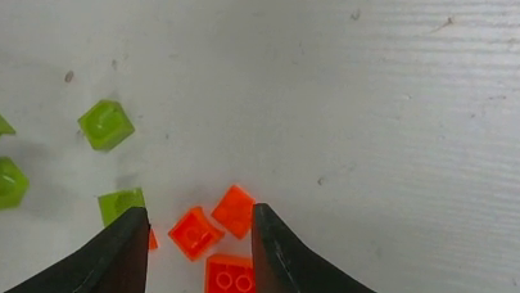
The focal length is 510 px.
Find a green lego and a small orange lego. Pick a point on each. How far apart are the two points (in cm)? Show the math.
Green lego: pixel (107, 126), depth ≈ 21.5 cm
Small orange lego: pixel (233, 213), depth ≈ 20.4 cm
Difference across the image ≈ 6.4 cm
Depth difference = 21.5 - 20.4 = 1.1 cm
Distance = √(difference across the image² + depth difference²) = √(6.4² + 1.1²) = 6.5 cm
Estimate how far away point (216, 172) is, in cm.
20.9
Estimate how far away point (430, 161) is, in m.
0.181
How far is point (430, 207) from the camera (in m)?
0.181
